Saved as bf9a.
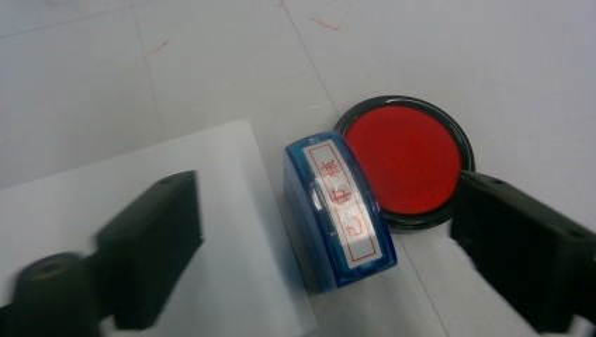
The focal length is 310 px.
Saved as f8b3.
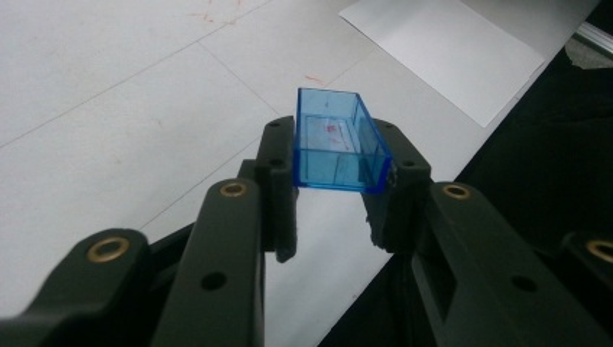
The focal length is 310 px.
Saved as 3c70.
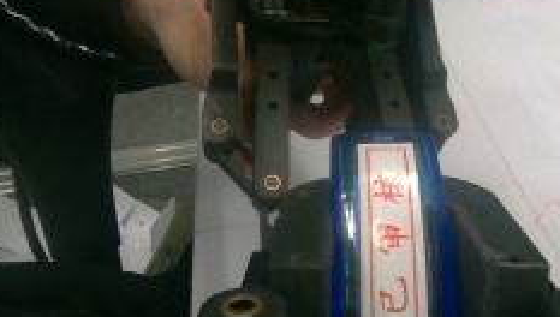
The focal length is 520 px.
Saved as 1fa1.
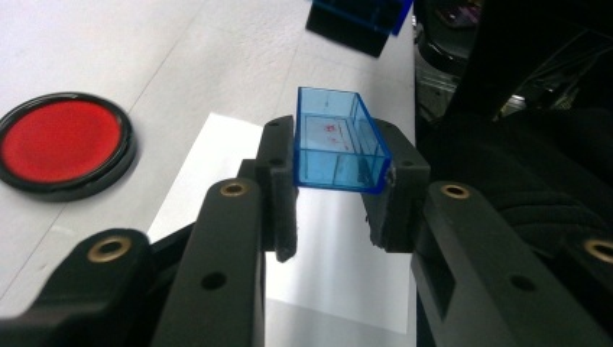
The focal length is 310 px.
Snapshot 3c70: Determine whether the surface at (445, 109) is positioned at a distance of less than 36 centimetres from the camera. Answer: yes
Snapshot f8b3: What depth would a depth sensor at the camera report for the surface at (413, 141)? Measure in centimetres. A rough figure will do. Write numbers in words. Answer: twenty-one centimetres
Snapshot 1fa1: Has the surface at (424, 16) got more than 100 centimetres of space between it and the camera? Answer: no
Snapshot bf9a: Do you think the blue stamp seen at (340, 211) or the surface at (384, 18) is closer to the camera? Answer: the blue stamp seen at (340, 211)
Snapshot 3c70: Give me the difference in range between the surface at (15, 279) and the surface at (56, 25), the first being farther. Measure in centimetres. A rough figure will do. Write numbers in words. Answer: nine centimetres
